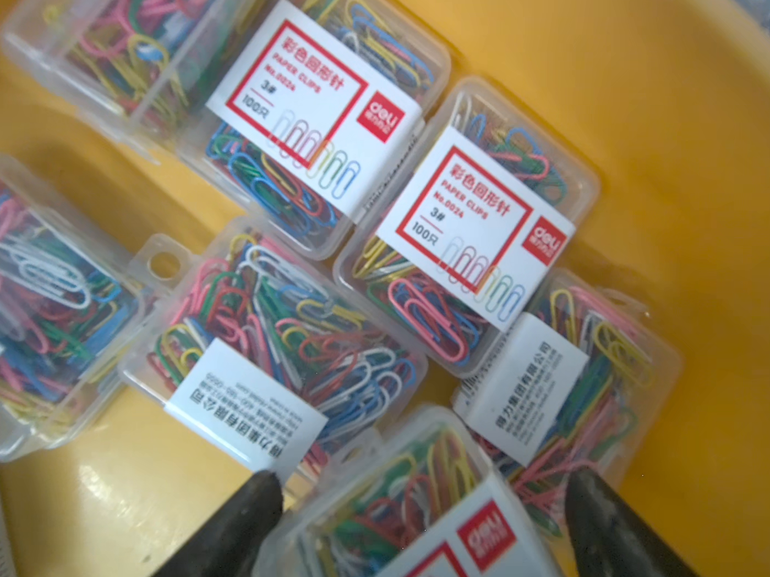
What is the projected distance from the fingertips to the labelled case at (22, 284) along the approach direction in millimeters? No need to be exact. Approx. 21 millimeters
Is the labelled case at (22, 284) further left than the gripper is? Yes
